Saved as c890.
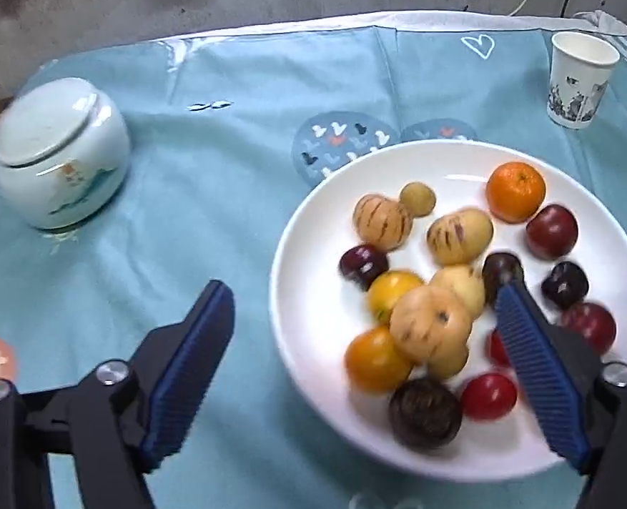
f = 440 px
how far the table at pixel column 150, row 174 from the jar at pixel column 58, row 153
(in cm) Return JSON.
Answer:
{"answer_cm": 9.3}
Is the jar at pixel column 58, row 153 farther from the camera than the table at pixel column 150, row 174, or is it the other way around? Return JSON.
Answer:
{"answer": "table"}
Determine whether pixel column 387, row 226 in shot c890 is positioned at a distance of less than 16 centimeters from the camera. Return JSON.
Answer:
{"answer": false}
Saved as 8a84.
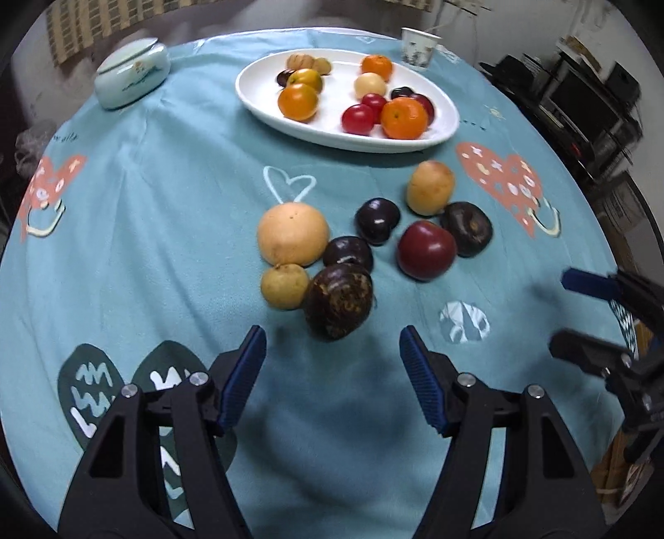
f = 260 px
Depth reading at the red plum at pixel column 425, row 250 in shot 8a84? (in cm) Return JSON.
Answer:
{"answer_cm": 14.8}
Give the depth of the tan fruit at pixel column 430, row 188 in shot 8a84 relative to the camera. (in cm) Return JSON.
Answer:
{"answer_cm": 16.9}
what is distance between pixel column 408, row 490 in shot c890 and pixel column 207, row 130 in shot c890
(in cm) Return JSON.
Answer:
{"answer_cm": 33.5}
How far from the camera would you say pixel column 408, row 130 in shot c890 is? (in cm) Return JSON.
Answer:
{"answer_cm": 37.6}
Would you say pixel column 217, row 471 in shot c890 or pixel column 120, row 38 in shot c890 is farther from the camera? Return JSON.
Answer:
{"answer": "pixel column 120, row 38 in shot c890"}
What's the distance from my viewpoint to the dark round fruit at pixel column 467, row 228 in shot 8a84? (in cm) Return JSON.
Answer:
{"answer_cm": 17.3}
